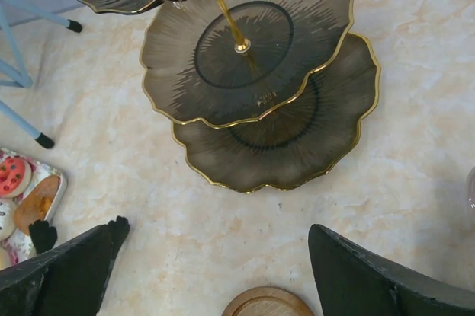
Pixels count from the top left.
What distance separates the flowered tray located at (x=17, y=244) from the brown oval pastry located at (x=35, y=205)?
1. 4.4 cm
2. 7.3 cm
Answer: 2
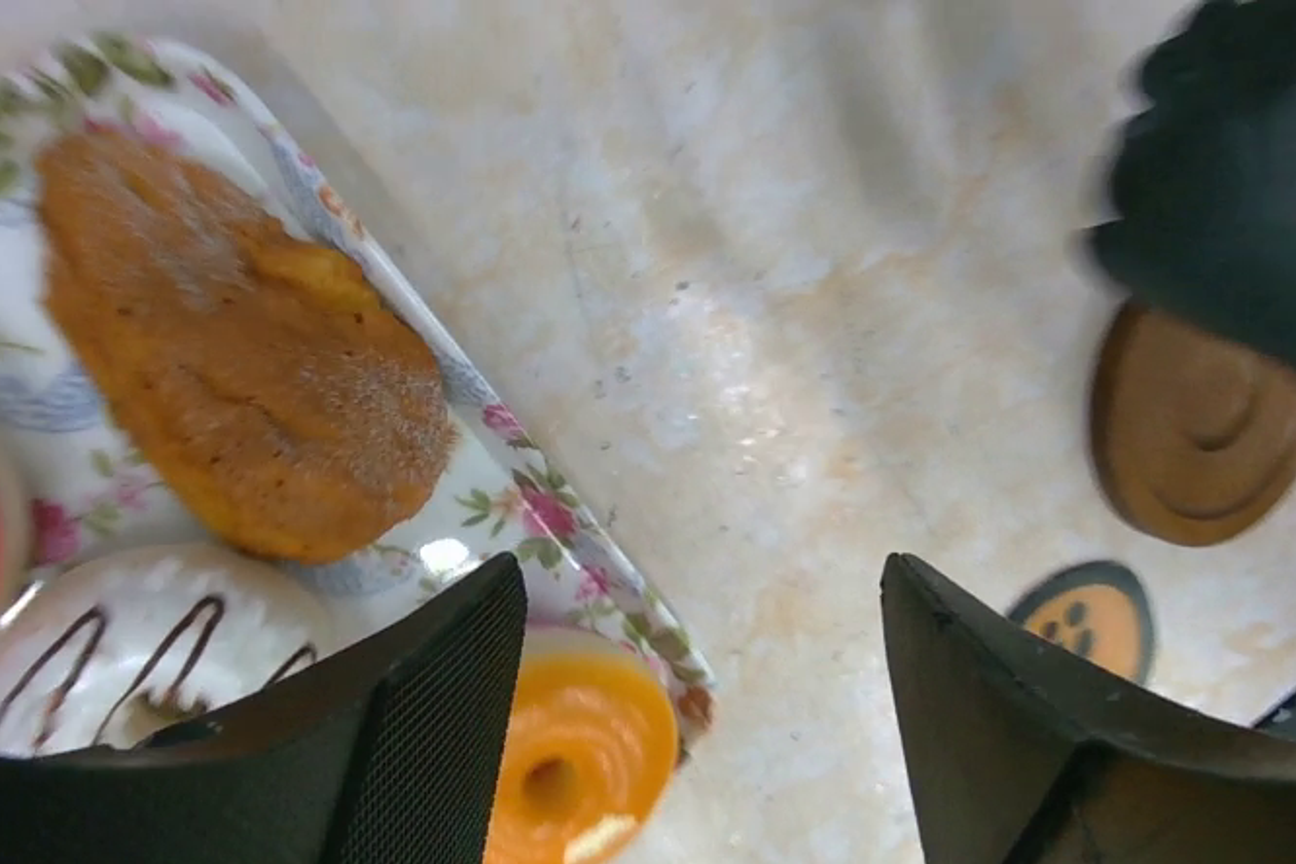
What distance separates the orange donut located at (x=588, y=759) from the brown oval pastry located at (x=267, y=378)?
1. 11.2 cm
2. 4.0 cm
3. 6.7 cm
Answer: 1
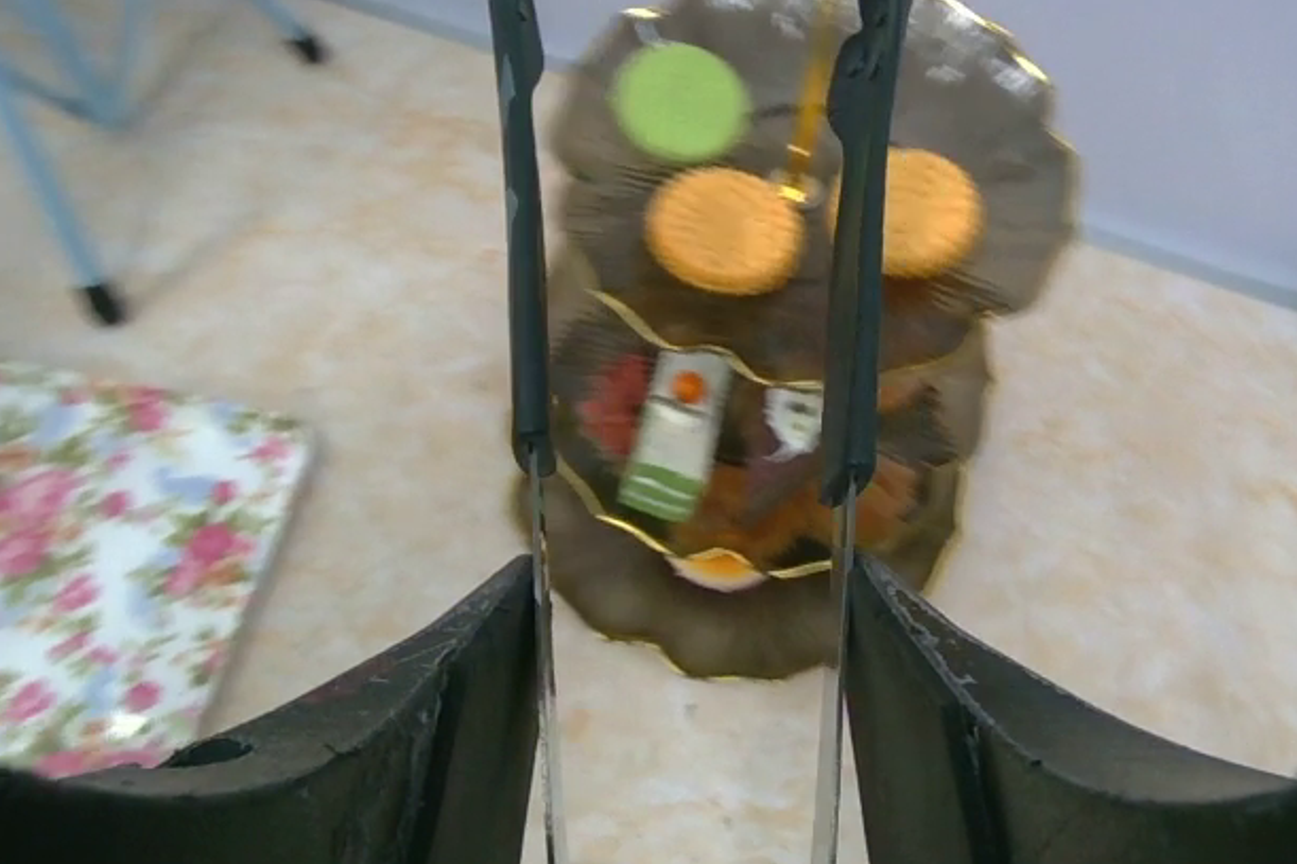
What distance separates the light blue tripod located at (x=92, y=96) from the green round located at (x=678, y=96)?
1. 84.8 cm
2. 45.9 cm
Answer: 2
